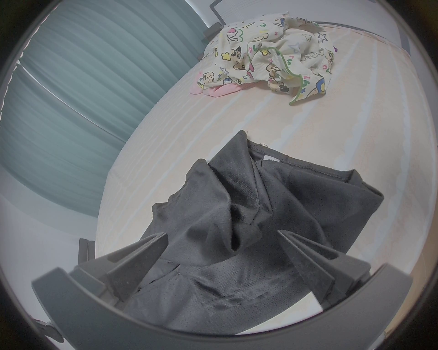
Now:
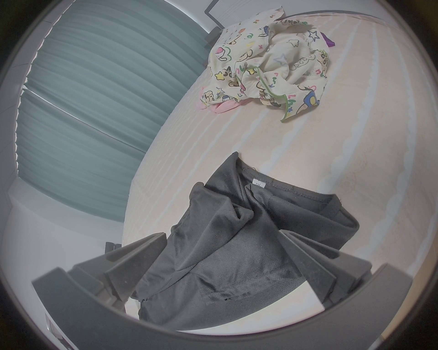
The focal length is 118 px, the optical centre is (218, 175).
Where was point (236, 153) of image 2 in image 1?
[242, 131]
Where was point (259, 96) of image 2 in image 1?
[267, 78]
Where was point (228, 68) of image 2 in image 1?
[238, 48]
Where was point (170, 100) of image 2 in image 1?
[159, 90]
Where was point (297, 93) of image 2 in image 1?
[311, 76]
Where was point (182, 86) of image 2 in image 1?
[173, 76]
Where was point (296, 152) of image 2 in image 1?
[308, 131]
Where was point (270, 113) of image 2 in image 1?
[277, 97]
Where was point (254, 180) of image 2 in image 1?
[266, 157]
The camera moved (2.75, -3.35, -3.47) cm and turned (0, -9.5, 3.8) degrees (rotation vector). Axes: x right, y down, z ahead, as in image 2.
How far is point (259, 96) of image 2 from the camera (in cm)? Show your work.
In image 1: (267, 78)
Lens distortion: too large to triangulate
Depth by eye: about 18.3 cm
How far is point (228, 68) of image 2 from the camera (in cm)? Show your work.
In image 1: (238, 48)
Lens distortion: too large to triangulate
Depth by eye: about 18.2 cm
